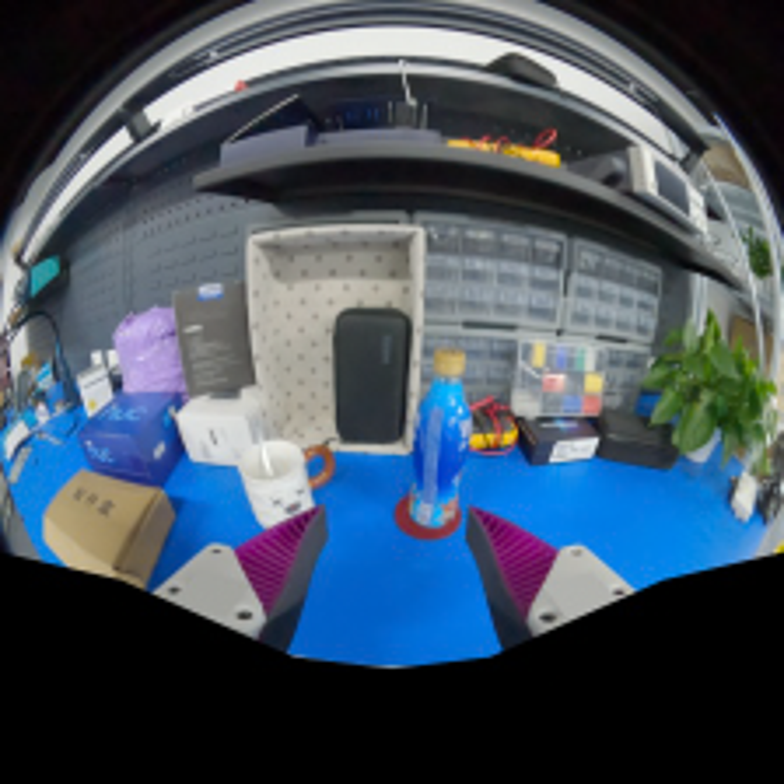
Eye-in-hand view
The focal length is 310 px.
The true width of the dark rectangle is 14.1 centimeters.
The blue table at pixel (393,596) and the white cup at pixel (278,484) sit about 22.6 centimeters from each other.
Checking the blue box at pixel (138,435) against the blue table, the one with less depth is the blue table.
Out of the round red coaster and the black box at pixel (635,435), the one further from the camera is the black box.
